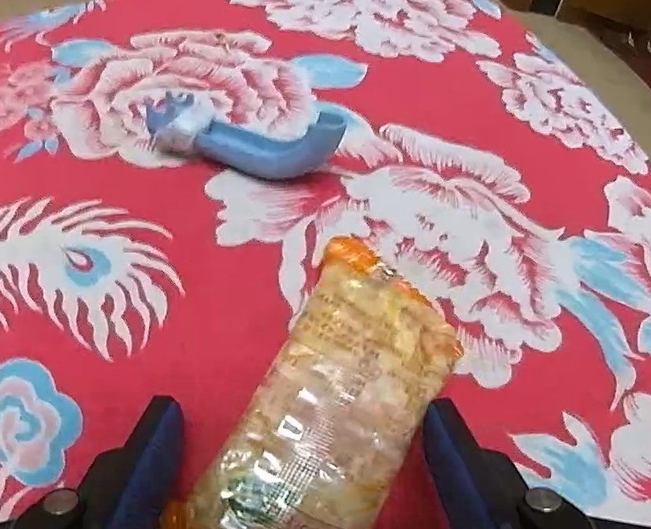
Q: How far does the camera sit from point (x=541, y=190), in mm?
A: ~204 mm.
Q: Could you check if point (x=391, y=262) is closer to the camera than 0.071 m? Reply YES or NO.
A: NO.
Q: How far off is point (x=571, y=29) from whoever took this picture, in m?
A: ~1.847 m.
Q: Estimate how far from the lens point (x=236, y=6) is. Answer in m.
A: ~0.258 m.
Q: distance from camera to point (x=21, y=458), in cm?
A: ~10.6 cm.
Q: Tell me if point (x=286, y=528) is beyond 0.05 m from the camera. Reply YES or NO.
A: YES.
